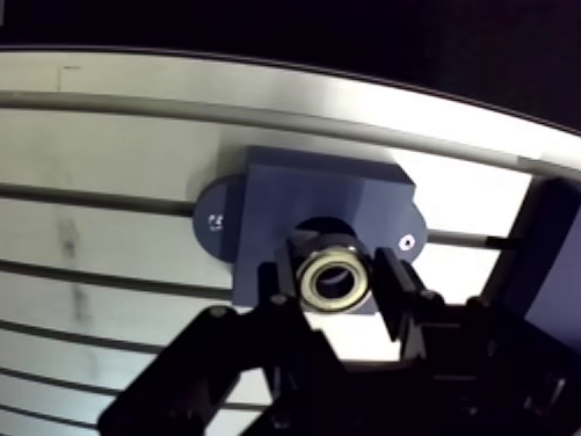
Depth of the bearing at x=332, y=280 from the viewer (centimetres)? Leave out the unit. 18.1
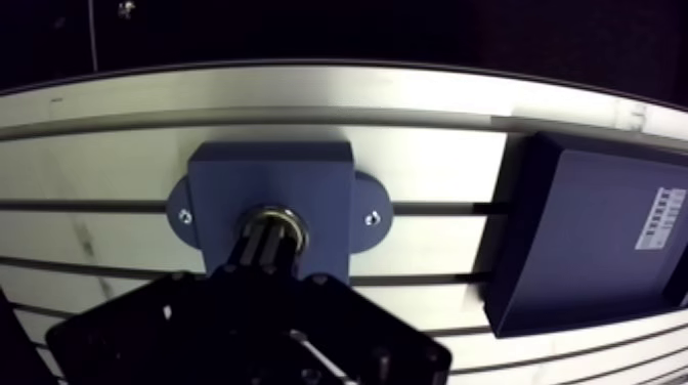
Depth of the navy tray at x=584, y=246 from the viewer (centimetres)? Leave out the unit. 22.0
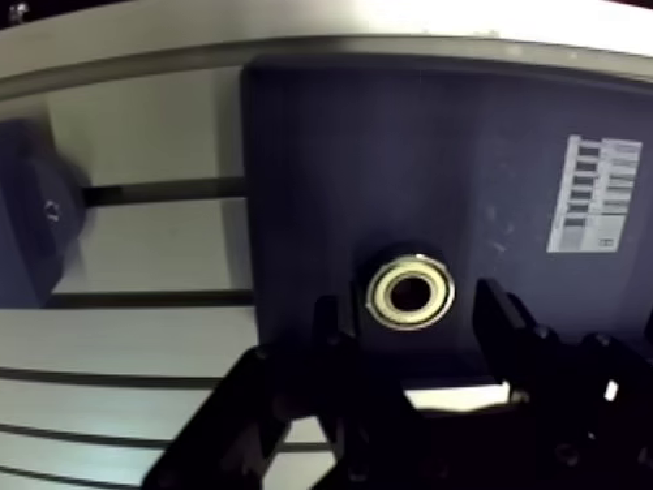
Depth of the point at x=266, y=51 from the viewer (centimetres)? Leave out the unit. 16.4
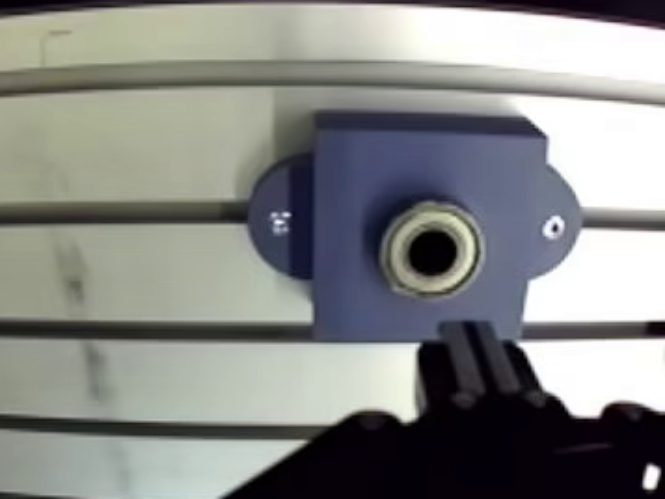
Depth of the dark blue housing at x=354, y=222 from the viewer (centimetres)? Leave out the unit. 22.9
